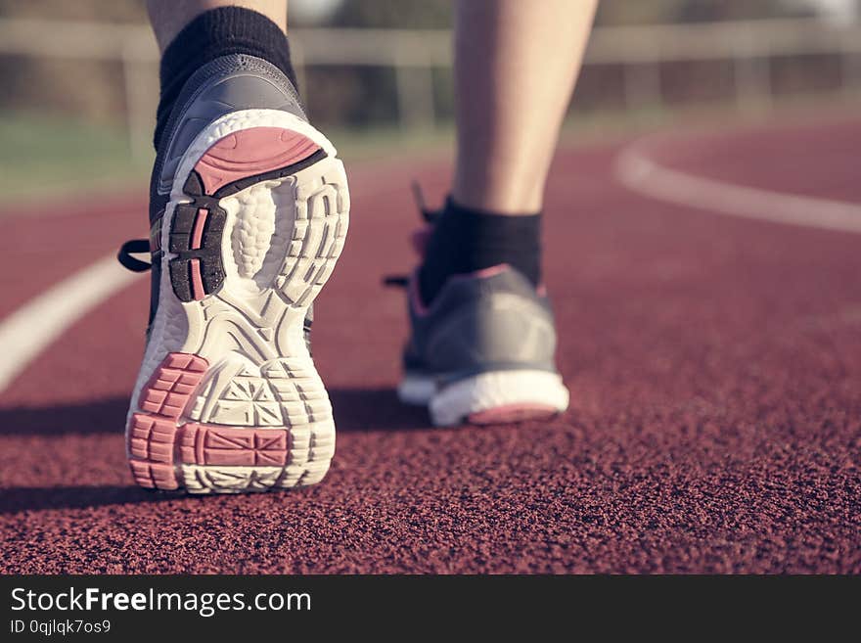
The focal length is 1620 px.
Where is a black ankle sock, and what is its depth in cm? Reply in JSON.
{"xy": [216, 45], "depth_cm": 78.0}
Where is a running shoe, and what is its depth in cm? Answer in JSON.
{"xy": [237, 290], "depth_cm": 76.0}
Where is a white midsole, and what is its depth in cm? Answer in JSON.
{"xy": [258, 309], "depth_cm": 76.5}
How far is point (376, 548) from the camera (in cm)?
70.7
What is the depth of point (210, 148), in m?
0.727
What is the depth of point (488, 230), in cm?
93.5
